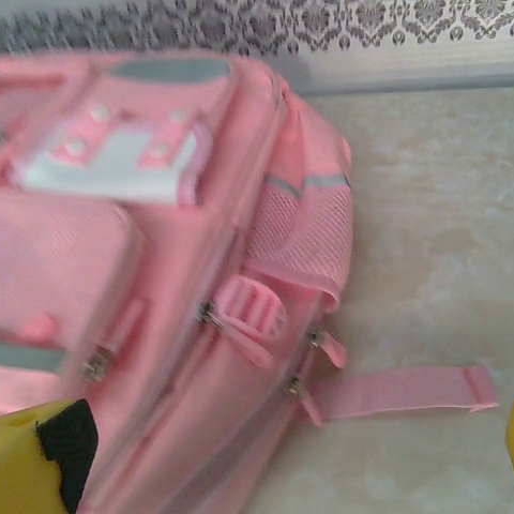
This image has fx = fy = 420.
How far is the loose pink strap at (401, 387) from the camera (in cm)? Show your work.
Real span: about 2.5 cm
Edge pixels: (400, 369), (403, 410)
Span in the image = sqrt((403 - 400)^2 + (410 - 369)^2) = 41 px
Distance from the camera = focal length * real span / span in the image = 420 * 2.5 / 41 = 25.6 cm
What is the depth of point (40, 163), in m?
0.255
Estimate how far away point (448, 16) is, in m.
0.433
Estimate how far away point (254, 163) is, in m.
0.271
